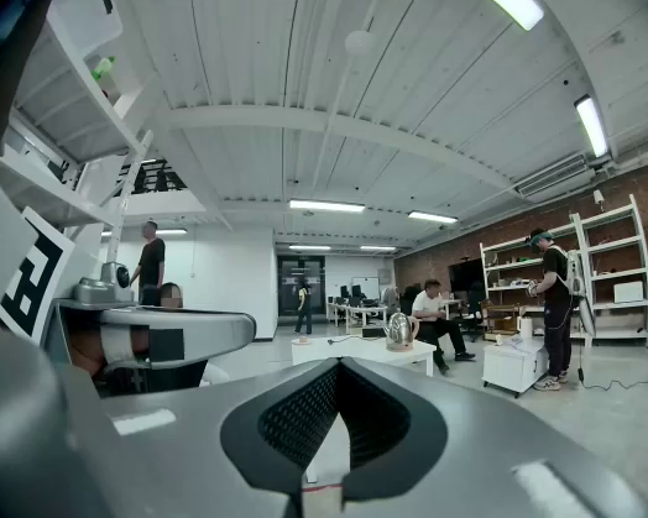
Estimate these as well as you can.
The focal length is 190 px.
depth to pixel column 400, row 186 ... 2.95m
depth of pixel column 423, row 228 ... 4.81m
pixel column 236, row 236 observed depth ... 4.45m
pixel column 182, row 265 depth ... 4.05m
